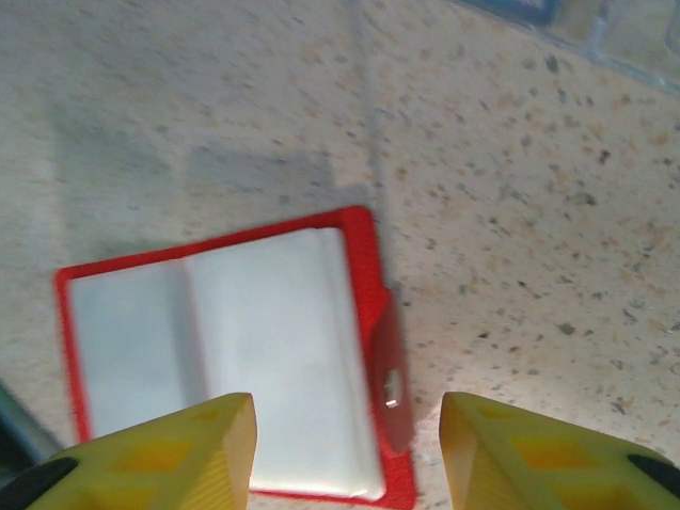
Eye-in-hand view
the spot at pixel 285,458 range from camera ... 15.0 cm
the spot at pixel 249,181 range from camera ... 16.6 cm
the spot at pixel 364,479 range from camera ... 14.0 cm
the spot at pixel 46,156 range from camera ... 22.9 cm
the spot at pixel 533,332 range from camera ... 12.2 cm
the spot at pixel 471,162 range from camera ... 12.7 cm
